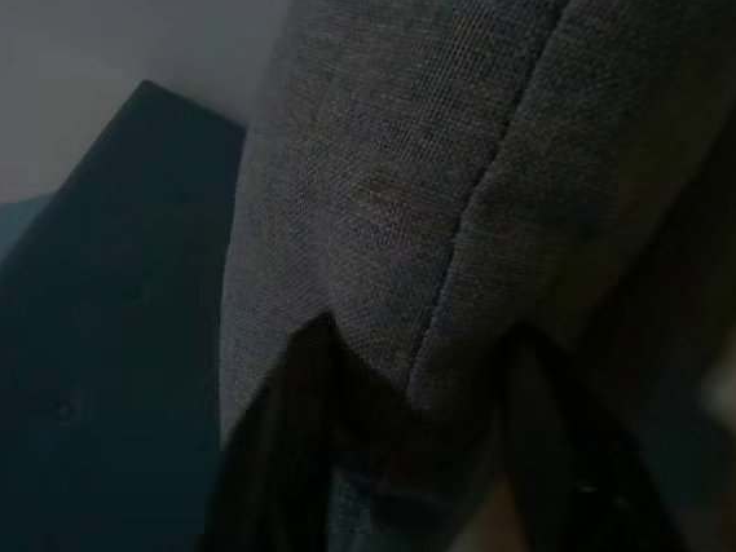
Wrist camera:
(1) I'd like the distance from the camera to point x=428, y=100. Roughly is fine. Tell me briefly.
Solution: Close to 76 mm.
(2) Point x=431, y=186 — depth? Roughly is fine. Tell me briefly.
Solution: Depth: 78 mm.
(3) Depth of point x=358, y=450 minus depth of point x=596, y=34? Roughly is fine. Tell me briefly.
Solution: Around 37 mm deeper.
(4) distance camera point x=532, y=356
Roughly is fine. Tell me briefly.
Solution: The camera is 84 mm from point x=532, y=356.
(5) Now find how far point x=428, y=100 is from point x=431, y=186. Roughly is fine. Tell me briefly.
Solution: Roughly 13 mm.
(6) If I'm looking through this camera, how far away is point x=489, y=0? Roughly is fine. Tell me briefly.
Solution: It's 71 mm away.
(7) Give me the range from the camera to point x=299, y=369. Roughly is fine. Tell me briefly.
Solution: About 84 mm from the camera.
